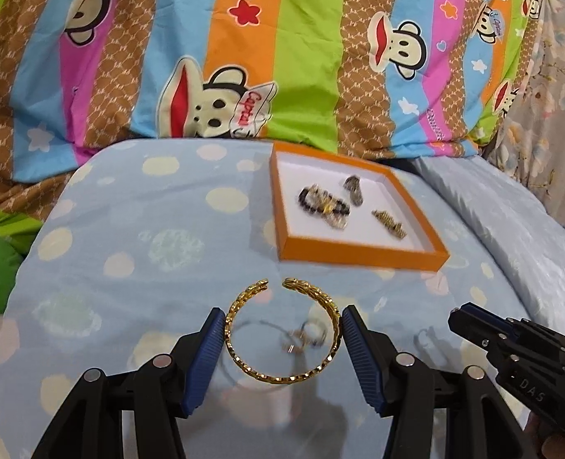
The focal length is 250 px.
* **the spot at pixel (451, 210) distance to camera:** 0.432 metres
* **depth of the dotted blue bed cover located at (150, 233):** 0.221 metres
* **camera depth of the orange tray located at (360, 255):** 0.239 metres
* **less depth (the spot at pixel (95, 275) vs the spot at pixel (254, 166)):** the spot at pixel (95, 275)
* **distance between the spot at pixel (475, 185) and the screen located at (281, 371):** screen not visible
